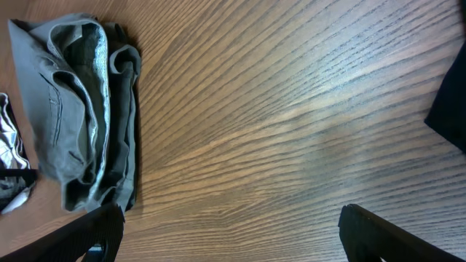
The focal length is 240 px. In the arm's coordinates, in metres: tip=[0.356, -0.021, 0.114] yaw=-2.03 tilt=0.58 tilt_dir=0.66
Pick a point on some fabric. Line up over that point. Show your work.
Fabric: at (445, 118)
Spot straight below the gripper: (306, 147)
Gap right in the picture ≈ 0.085 m
Gap up in the picture ≈ 0.032 m
Picture right, in the arm's axes = (cos(yaw), sin(yaw)) = (cos(-2.03), sin(-2.03)) = (-0.443, -0.896)
Picture up, in the arm's axes = (-sin(yaw), cos(yaw)) = (0.896, -0.443)
Move = gap right × picture right + gap up × picture up = 0.085 × (-0.443, -0.896) + 0.032 × (0.896, -0.443) = (-0.009, -0.090) m
New position = tip + move = (0.356, -0.021) + (-0.009, -0.090) = (0.347, -0.111) m
Distance to move = √((-0.009)² + (-0.090)²) = 0.090 m
Lined up already (within 0.02 m)? 0.090 ≥ 0.02, so no
